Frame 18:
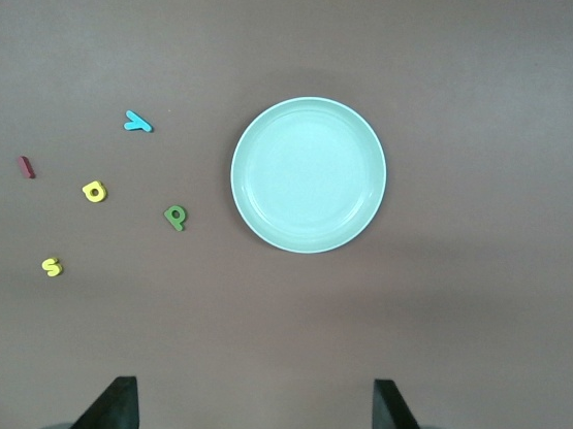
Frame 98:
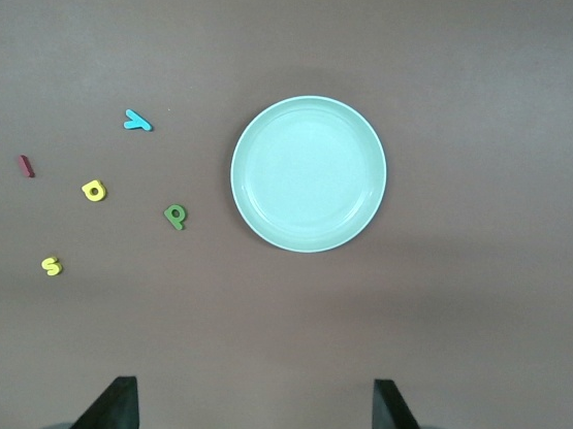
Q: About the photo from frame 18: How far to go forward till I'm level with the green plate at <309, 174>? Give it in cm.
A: 38.0
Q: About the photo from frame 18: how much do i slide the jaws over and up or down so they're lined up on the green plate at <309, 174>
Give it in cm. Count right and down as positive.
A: (+4.6, -10.7)
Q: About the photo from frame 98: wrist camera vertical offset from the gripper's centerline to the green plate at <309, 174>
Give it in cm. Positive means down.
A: -10.7
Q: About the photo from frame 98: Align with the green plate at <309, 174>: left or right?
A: right
